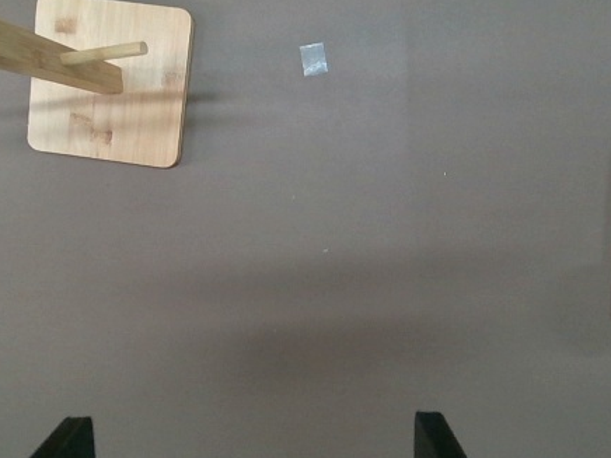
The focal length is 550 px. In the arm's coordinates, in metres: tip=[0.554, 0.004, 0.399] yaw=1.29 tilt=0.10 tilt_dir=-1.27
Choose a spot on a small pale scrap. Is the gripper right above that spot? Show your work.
Small pale scrap: at (314, 59)
Where the gripper would land: (314, 226)
Error right in the image ~ 0.002 m
Error up in the image ~ 0.169 m
Image right, in the arm's axes = (cos(yaw), sin(yaw)) = (cos(1.29), sin(1.29)) = (0.277, 0.961)
Image up, in the arm's axes = (-sin(yaw), cos(yaw)) = (-0.961, 0.277)
Move = error right * image right + error up * image up = 0.002 * (0.277, 0.961) + 0.169 * (-0.961, 0.277) = (-0.162, 0.049) m
Goal = tip + move = (0.554, 0.004) + (-0.162, 0.049) = (0.392, 0.053) m
Distance to move = sqrt((-0.162)**2 + 0.049**2) = 0.169 m
Lined up (within 0.02 m)? 0.169 >= 0.02, so no
